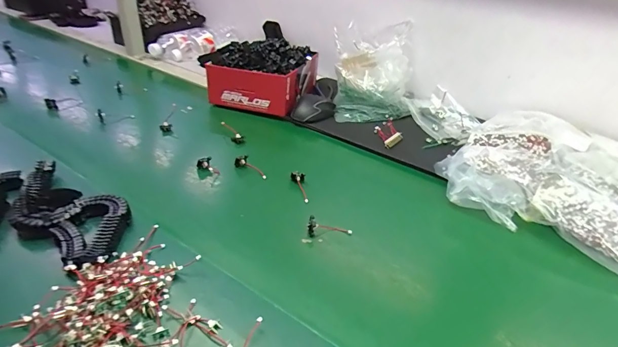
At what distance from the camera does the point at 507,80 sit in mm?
828

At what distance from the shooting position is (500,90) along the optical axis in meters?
0.842

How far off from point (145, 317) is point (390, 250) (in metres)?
0.404

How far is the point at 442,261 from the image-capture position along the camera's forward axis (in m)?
0.627

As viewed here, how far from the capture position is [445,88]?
0.903 meters

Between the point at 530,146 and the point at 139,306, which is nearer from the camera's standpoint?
the point at 139,306

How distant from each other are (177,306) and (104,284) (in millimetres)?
80

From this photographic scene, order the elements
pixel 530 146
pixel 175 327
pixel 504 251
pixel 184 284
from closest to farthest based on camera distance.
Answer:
pixel 175 327
pixel 184 284
pixel 504 251
pixel 530 146

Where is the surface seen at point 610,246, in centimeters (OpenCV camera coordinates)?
(41.4, 10.0, 51.7)

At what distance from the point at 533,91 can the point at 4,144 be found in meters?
1.183

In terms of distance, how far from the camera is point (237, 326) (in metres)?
0.389

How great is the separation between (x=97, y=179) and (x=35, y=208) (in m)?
0.311

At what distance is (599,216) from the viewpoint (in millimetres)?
528

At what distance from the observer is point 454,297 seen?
2.034 ft

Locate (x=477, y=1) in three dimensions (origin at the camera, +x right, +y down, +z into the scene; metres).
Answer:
(0.359, -0.368, 0.803)

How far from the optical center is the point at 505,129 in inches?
26.73

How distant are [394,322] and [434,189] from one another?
0.788ft

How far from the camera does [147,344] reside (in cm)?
36.6

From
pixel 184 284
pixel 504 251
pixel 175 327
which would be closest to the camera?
pixel 175 327

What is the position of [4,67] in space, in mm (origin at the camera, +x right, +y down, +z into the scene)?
(-877, -307, 1083)

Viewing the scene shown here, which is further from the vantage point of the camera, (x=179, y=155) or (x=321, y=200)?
(x=179, y=155)

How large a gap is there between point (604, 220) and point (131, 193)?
0.821 m
